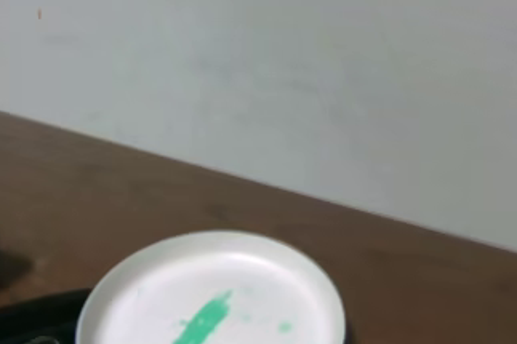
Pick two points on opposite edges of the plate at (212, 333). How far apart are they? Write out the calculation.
True size ≈ 17.9 cm
Opposite edges: (77, 335), (343, 335)
Size in the image = 343 − 77 = 266 px
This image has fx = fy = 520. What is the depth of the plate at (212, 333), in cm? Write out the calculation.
Distance = focal length × true size ÷ size in the image = 520 × 17.9 ÷ 266 = 35.0 cm
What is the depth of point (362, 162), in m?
0.632
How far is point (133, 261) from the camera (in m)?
0.404
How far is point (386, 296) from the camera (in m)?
0.481
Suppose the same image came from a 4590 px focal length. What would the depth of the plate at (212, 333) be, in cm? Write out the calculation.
Distance = focal length × true size ÷ size in the image = 4590 × 17.9 ÷ 266 = 308.9 cm
